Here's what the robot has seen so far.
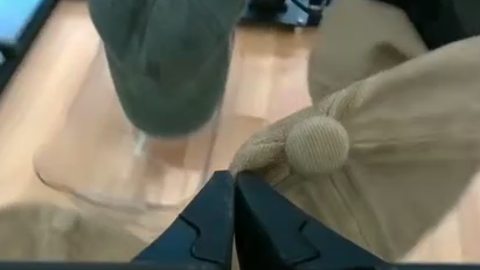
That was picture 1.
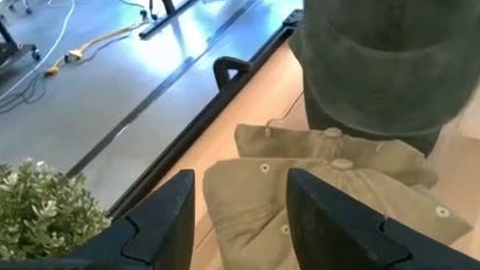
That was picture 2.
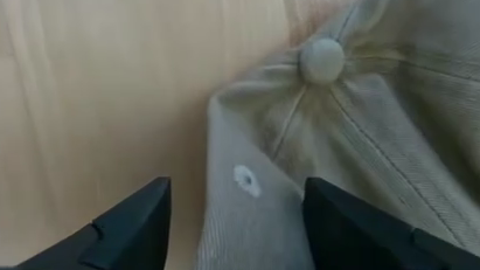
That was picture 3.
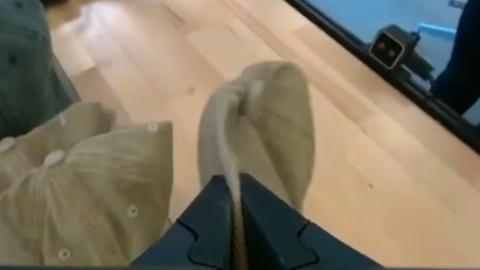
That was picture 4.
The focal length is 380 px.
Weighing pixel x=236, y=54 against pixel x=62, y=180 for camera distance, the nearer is pixel x=62, y=180.
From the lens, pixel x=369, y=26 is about 186.7 centimeters away.
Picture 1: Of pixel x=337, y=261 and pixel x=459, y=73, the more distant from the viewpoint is pixel x=459, y=73.
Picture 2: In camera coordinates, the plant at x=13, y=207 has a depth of 31.0 centimeters.
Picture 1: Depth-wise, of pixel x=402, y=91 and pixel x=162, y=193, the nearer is pixel x=402, y=91.
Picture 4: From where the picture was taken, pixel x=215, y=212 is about 7.8 centimeters away.
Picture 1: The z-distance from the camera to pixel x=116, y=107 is 52.4 centimeters.
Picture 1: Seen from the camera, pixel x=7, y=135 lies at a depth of 49.4 centimeters.
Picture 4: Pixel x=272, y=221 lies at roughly 7.5 centimeters from the camera.
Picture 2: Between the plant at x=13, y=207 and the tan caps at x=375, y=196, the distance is 29.8 centimeters.
